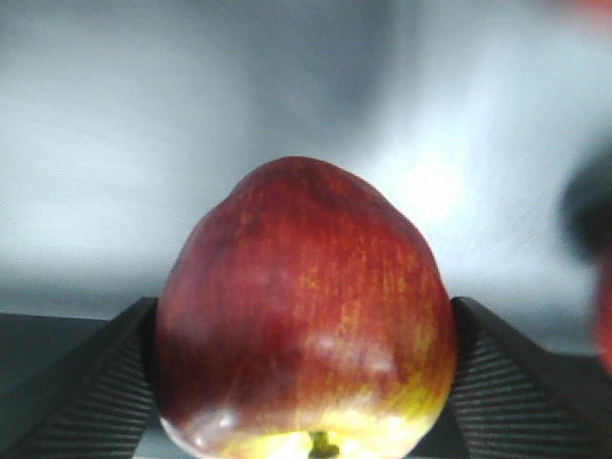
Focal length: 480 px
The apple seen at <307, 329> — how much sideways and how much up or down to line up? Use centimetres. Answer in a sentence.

The move is 0.0cm to the right and 2.3cm up.

